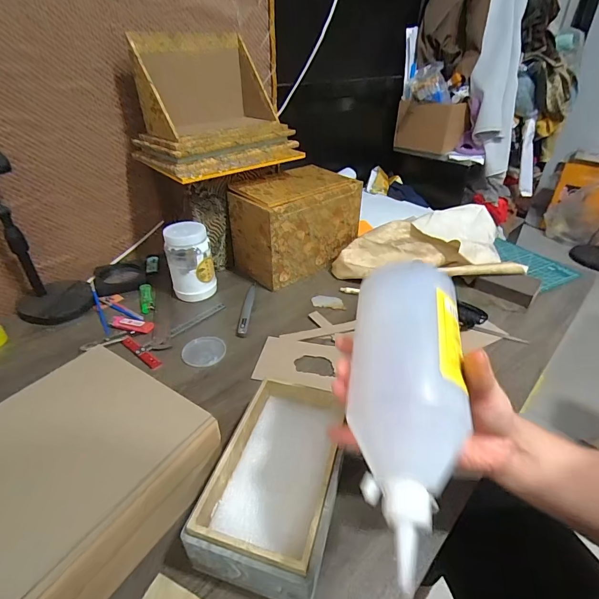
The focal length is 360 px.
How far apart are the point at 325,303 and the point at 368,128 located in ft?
2.656

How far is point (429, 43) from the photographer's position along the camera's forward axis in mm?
1141

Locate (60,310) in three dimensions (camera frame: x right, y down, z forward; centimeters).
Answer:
(-41.0, 1.8, 61.7)

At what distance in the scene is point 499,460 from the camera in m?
0.270

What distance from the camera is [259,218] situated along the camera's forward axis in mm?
624

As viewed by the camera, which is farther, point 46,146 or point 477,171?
point 477,171

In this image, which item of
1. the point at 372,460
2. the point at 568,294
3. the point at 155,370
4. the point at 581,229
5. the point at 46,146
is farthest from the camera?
the point at 581,229

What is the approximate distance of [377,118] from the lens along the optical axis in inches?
46.89

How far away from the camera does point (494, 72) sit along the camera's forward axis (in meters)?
1.182

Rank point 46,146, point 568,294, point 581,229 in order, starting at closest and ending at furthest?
point 46,146, point 568,294, point 581,229

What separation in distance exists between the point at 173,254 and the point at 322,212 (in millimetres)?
280

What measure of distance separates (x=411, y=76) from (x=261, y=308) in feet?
3.438

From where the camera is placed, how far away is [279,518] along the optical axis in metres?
0.318

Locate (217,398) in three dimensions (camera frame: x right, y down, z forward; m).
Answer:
(-0.111, 0.134, 0.486)

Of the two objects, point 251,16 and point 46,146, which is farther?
point 251,16

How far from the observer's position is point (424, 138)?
4.056 ft

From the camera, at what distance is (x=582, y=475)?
29.1cm

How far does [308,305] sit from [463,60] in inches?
40.45

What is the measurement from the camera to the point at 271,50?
2.538 feet

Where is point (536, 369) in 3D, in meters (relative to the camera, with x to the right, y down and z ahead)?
(0.344, 0.102, 0.523)

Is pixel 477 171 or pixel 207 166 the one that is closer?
pixel 207 166

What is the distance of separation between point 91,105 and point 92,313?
352 millimetres

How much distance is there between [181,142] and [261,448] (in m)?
0.478
